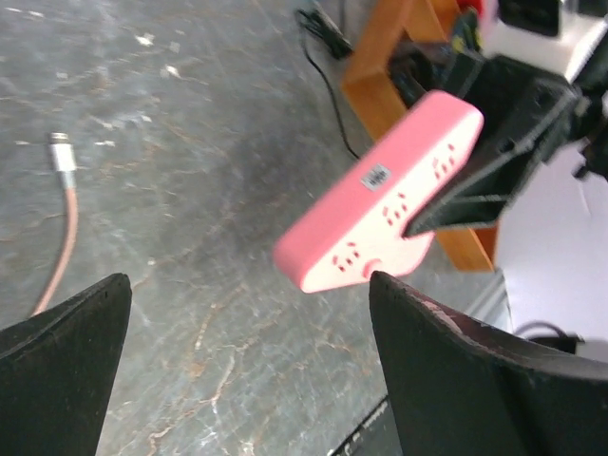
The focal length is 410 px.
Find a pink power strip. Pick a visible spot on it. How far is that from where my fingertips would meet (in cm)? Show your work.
Where the fingertips would meet: at (247, 280), depth ≈ 14.9 cm
Pink power strip: at (343, 242), depth ≈ 23.8 cm
Ahead = object depth − fingertip depth = 23.8 − 14.9 = 8.9 cm
Right of the fingertips ≈ 5.4 cm
Down from the fingertips ≈ -1.1 cm
Straight-line distance = √(ahead² + right² + down²) = √(8.9² + 5.4² + (-1.1)²) = 10.5 cm
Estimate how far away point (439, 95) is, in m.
0.247
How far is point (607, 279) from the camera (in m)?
0.642
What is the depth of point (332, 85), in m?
0.406
